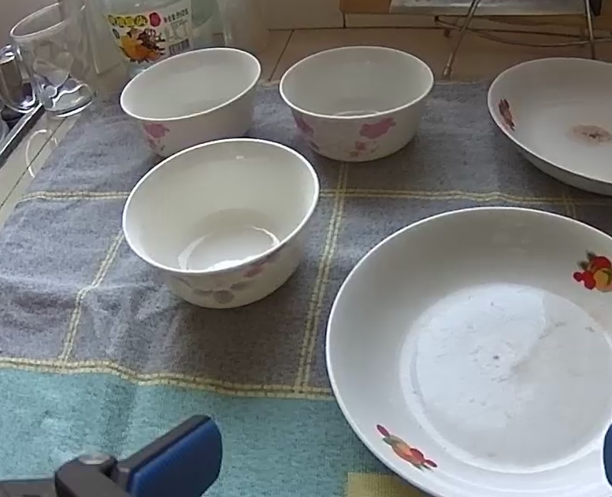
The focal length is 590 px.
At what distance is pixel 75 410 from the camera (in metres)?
0.30

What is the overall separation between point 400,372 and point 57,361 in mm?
201

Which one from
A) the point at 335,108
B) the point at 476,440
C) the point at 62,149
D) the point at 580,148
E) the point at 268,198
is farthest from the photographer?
the point at 62,149

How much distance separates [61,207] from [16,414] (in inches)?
7.09

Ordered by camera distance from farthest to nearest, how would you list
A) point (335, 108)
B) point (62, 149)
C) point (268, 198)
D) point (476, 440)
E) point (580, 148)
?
1. point (62, 149)
2. point (335, 108)
3. point (580, 148)
4. point (268, 198)
5. point (476, 440)

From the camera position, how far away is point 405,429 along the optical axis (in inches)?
10.09

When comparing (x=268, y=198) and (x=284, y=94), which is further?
(x=284, y=94)

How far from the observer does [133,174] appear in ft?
1.47

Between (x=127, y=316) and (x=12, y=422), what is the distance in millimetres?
95

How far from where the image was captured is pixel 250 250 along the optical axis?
356mm

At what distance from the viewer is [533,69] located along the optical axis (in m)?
0.44

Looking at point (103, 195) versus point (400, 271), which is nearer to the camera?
point (400, 271)

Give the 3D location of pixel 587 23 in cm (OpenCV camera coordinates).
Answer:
(24.0, -20.5, 44.9)

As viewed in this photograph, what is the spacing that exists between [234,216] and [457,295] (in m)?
0.15

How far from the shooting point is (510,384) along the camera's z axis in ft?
0.89

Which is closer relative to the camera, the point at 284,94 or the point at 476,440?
the point at 476,440

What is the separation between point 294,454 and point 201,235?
0.15 meters

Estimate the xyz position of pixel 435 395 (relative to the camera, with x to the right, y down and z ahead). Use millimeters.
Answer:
(62, 71, 273)

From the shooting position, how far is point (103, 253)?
15.25 inches

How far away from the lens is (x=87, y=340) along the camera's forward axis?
0.33m

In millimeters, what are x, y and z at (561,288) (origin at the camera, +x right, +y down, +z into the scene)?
(142, 22, 306)

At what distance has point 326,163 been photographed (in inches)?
16.74

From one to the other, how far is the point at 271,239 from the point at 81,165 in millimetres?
213
